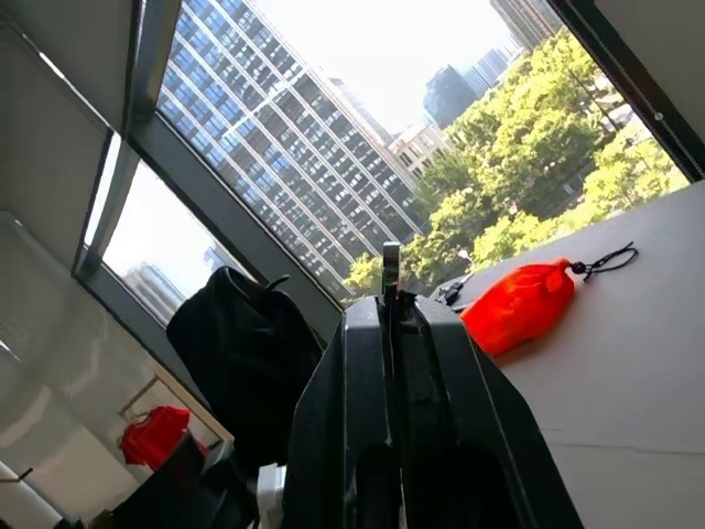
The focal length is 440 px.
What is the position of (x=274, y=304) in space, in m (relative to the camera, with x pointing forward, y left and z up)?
(1.096, 0.179, -0.098)

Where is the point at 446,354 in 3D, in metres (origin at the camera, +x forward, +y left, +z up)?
(0.071, -0.016, -0.014)

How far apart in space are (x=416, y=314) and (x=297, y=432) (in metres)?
0.031

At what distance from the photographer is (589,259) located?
0.566 metres

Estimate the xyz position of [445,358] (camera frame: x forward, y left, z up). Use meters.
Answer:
(0.070, -0.016, -0.015)

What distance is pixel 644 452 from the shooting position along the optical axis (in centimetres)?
30.0

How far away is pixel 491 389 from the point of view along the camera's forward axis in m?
0.068

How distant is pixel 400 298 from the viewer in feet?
0.301

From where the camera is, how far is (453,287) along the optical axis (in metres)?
0.881

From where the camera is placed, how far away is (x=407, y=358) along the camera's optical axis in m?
0.073

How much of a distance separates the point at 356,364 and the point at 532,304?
1.585ft

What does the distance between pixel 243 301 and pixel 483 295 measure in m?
0.644

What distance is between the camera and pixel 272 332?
3.438 feet

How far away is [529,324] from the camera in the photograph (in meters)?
0.503

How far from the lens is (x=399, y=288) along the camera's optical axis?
9.4 centimetres

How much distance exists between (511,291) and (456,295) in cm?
33.5

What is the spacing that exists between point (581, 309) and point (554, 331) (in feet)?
0.126

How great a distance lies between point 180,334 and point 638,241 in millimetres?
1044
